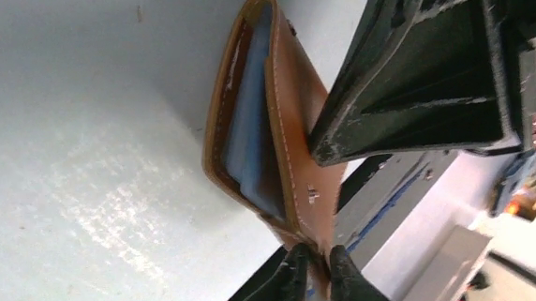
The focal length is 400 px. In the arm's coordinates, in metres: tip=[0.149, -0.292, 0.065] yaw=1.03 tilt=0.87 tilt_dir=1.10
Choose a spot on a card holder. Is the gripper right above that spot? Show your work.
Card holder: pixel (268, 95)
Where the gripper would land: (277, 220)
Error right in the picture ~ 0.015 m (measured parallel to the ground, though from here the point appears left of the landing spot)
Error up in the picture ~ 0.043 m
Picture right, in the arm's axes = (cos(yaw), sin(yaw)) = (cos(1.03), sin(1.03)) = (0.515, 0.857)
Picture up, in the arm's axes = (-sin(yaw), cos(yaw)) = (-0.857, 0.515)
Move = error right * picture right + error up * picture up = 0.015 * (0.515, 0.857) + 0.043 * (-0.857, 0.515) = (-0.029, 0.035) m
Target = tip + move = (0.149, -0.292) + (-0.029, 0.035) = (0.120, -0.257) m
Distance to move = sqrt((-0.029)**2 + 0.035**2) = 0.045 m
Lined up (within 0.02 m)? 0.045 >= 0.02, so no
